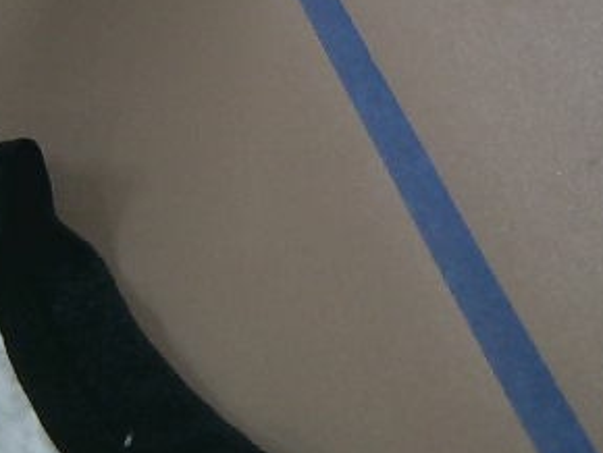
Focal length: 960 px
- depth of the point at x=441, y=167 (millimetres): 226
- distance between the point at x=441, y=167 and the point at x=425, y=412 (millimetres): 61
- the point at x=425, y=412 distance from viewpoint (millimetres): 196
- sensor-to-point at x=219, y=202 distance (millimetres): 242
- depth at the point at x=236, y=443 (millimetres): 204
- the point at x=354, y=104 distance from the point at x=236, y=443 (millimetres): 90
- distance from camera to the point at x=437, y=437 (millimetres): 193
